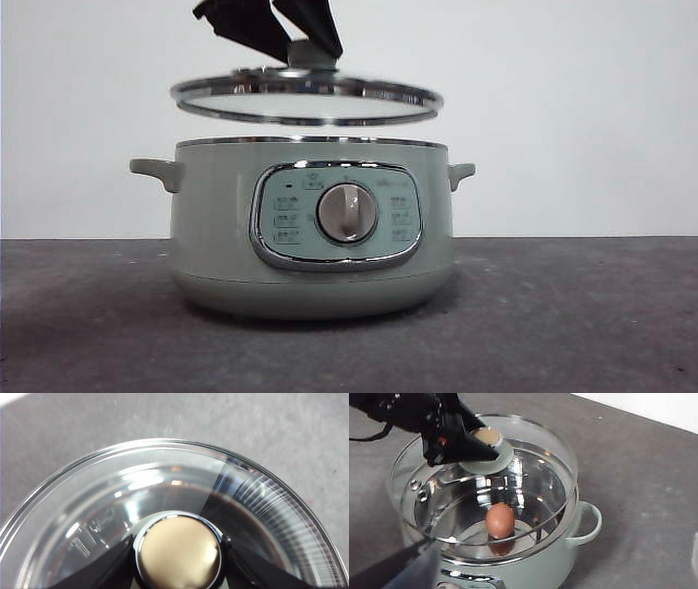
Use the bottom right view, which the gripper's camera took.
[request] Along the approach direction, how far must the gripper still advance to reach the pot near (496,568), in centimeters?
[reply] It's 32.4 centimeters.
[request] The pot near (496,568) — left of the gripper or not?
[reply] Yes
